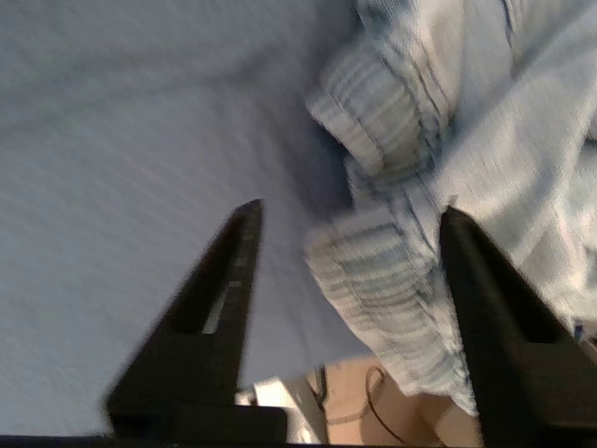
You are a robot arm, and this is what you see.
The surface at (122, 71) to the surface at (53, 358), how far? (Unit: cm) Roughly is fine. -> They're about 13cm apart.
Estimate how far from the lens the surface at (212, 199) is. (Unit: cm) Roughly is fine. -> It's 18cm away.
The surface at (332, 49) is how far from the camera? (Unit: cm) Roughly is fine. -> Close to 18cm.
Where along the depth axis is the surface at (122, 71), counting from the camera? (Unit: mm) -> Maybe 155mm.
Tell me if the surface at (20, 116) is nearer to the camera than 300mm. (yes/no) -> yes
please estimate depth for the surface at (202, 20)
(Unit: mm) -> Estimated at 156mm.
